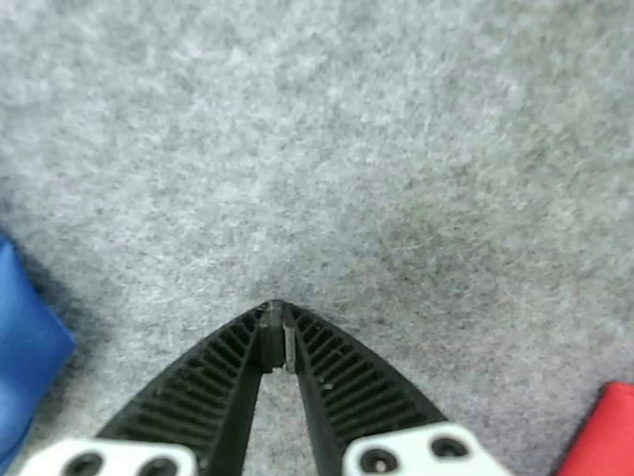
pixel column 343, row 253 range from camera	0.110 metres
which nearer pixel column 77, row 408 or pixel column 377, row 24	pixel column 377, row 24
distance from the blue shirt near column 25, row 367 to pixel column 119, row 288	0.026 metres
camera range to the blue shirt near column 25, row 367	0.099 metres
